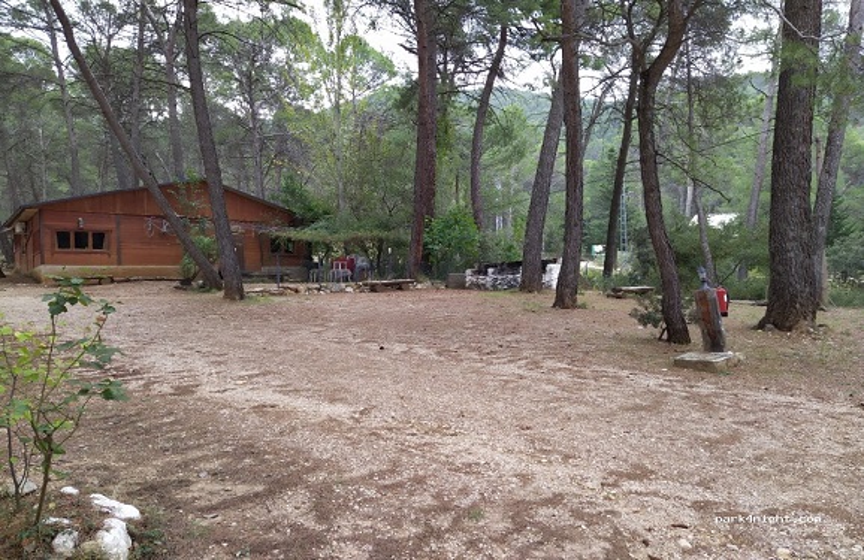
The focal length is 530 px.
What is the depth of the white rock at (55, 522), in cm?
201.2
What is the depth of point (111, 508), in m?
2.260
